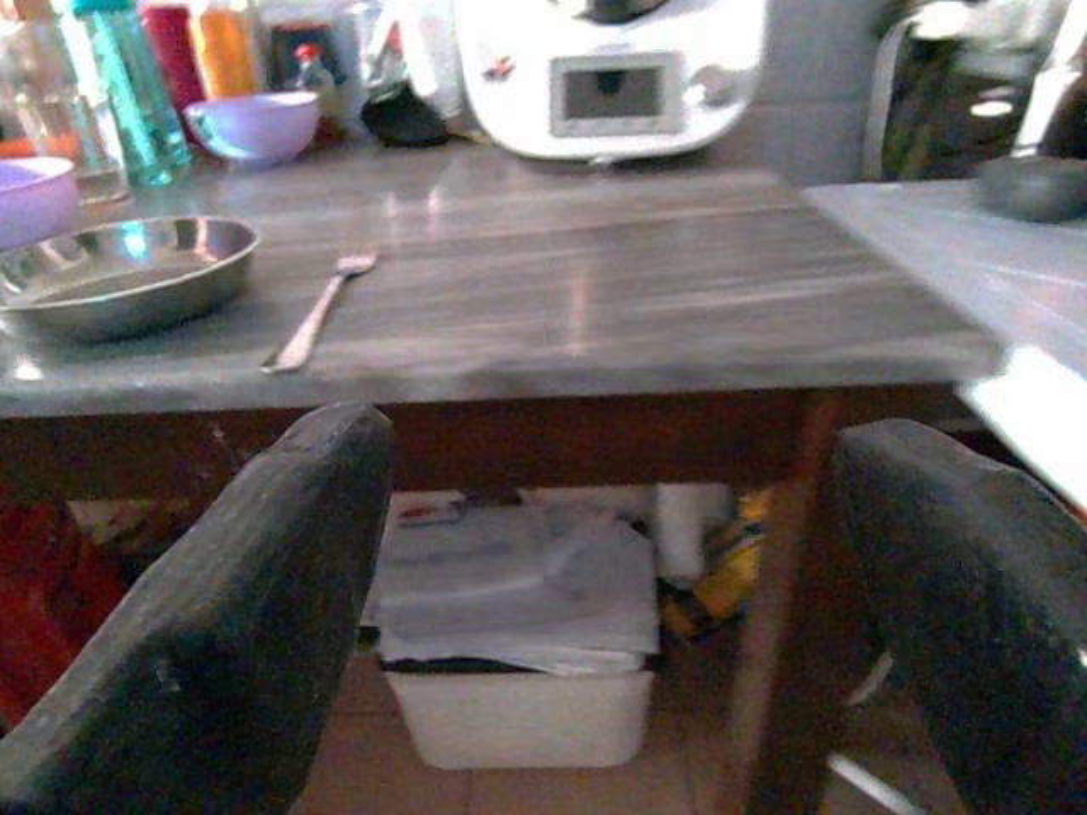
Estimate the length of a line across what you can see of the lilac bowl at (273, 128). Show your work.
Physical size ≈ 11.8 cm
Edge pixels: (198, 137), (317, 123)
Size in the image = √((317 − 198)² + (137 − 123)²) = 120 px
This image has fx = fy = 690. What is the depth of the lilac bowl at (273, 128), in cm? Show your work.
Depth = focal length × physical size ÷ size in the image = 690 × 11.8 ÷ 120 = 67.9 cm
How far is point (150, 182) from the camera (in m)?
0.65
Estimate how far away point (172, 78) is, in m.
0.77
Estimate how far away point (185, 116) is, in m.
0.71
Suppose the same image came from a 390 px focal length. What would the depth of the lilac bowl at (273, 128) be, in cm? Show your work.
Depth = focal length × physical size ÷ size in the image = 390 × 11.8 ÷ 120 = 38.4 cm
